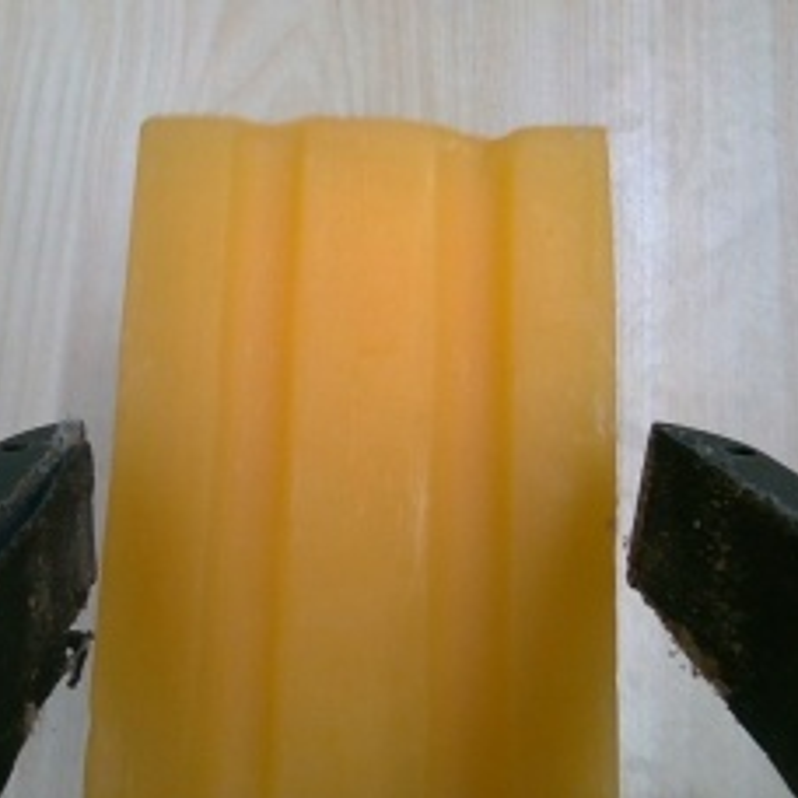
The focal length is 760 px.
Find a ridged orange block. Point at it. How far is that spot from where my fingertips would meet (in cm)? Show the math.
Where the fingertips would meet: pixel (362, 470), depth: about 11.4 cm
Ridged orange block: pixel (355, 663), depth: about 10.1 cm
Ahead = object depth - fingertip depth = 10.1 - 11.4 = -1.3 cm
Right of the fingertips: about -0.2 cm
Down from the fingertips: about 2.5 cm
Total distance = sqrt(ahead^2 + right^2 + down^2) = sqrt((-1.3)^2 + (-0.2)^2 + 2.5^2) = 2.8 cm
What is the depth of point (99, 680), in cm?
10.3
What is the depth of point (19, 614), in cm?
7.6
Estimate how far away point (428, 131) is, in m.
0.11
